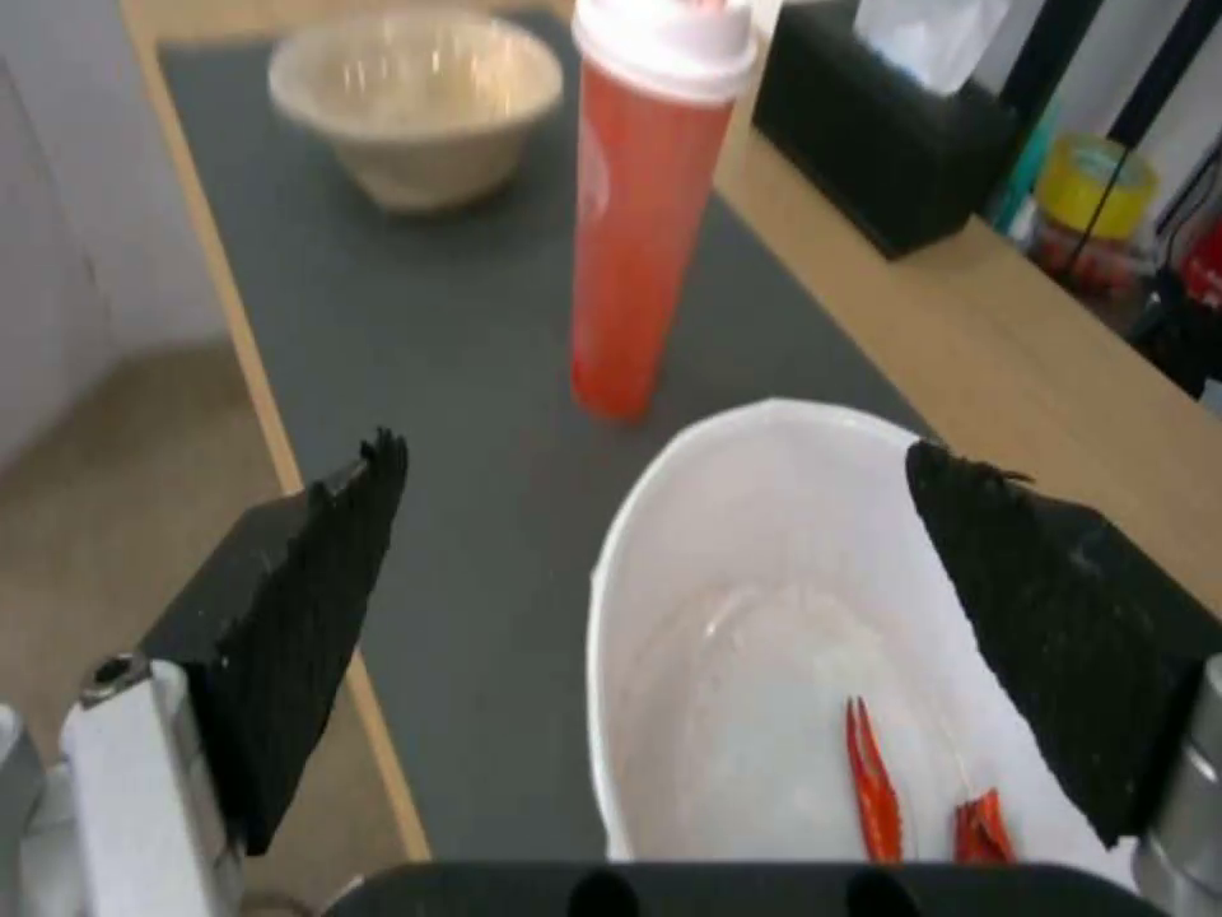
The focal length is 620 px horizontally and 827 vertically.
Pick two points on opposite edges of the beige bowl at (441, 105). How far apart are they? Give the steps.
Physical span ~ 18.7 cm
Edges: (306, 126), (561, 88)
Apparent span = sqrt((561 - 306)**2 + (126 - 88)**2) = 258 px
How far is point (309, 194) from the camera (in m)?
0.49
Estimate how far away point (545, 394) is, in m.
0.42
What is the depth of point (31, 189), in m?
1.05
